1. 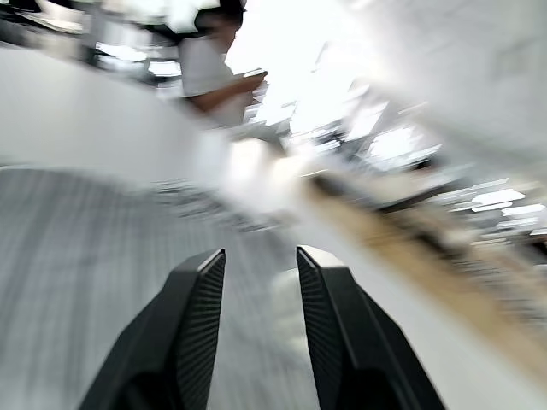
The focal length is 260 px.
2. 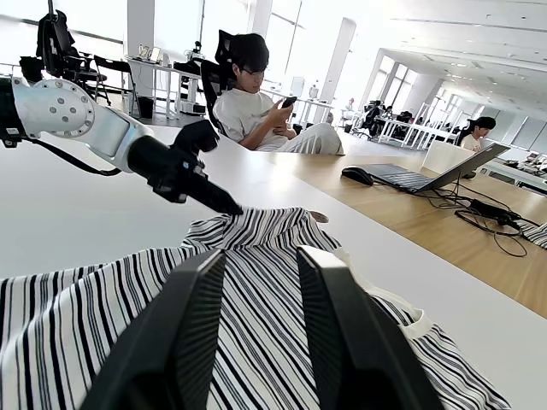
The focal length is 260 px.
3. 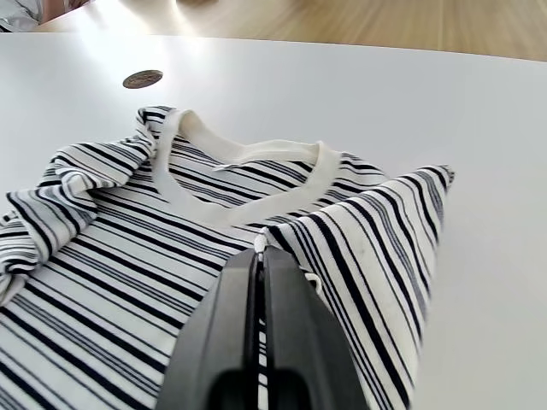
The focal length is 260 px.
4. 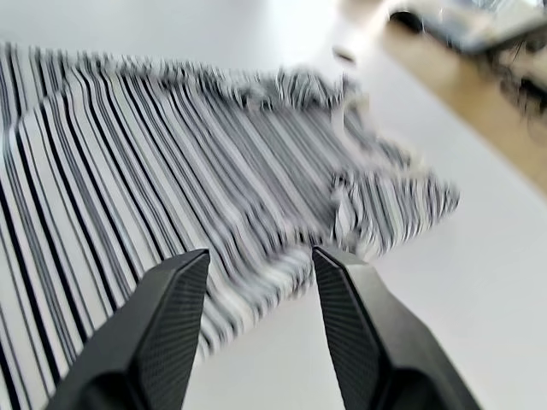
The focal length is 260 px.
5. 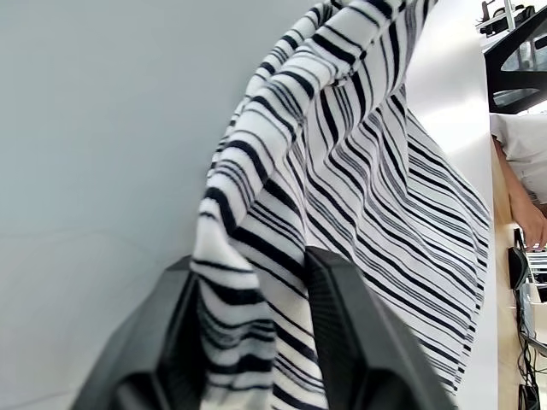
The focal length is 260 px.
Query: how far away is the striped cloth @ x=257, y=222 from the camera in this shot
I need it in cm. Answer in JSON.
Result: {"estimate_cm": 8.9}
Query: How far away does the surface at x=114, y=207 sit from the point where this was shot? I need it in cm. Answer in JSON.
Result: {"estimate_cm": 7.8}
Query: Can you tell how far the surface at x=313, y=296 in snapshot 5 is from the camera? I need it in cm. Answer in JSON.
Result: {"estimate_cm": 7.8}
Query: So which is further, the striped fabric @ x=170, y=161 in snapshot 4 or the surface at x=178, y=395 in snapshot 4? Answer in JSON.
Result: {"estimate": "striped fabric @ x=170, y=161 in snapshot 4"}
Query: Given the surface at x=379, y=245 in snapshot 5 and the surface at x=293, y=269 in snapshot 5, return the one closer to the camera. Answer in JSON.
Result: {"estimate": "surface at x=293, y=269 in snapshot 5"}
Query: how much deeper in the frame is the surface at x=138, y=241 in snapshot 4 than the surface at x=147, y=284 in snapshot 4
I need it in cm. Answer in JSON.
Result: {"estimate_cm": 9.9}
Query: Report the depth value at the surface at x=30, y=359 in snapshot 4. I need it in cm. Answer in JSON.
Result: {"estimate_cm": 13.3}
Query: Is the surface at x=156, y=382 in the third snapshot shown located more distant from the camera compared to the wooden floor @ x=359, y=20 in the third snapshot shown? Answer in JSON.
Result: {"estimate": false}
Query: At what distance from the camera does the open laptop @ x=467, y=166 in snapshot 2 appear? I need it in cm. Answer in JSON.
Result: {"estimate_cm": 83.1}
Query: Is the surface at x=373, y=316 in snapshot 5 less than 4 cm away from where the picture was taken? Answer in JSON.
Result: {"estimate": false}
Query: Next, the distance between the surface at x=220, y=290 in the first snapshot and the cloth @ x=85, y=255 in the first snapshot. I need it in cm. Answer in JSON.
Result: {"estimate_cm": 15.7}
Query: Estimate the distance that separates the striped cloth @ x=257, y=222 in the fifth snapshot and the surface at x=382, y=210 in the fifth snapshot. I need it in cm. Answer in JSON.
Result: {"estimate_cm": 10.5}
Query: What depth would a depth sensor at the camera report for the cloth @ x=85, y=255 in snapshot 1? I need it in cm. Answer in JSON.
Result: {"estimate_cm": 19.4}
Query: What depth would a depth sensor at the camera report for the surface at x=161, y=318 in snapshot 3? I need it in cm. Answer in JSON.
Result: {"estimate_cm": 12.9}
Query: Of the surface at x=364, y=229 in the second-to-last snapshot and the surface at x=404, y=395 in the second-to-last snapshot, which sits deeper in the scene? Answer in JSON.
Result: {"estimate": "surface at x=364, y=229 in the second-to-last snapshot"}
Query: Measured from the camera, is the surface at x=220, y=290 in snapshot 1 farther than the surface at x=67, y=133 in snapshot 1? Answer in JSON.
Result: {"estimate": false}
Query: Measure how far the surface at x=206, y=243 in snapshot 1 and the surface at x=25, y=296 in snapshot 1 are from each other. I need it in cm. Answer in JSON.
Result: {"estimate_cm": 14.4}
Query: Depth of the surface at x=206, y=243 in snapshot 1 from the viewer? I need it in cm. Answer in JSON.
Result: {"estimate_cm": 27.1}
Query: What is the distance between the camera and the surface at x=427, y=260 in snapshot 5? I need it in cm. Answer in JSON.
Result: {"estimate_cm": 18.4}
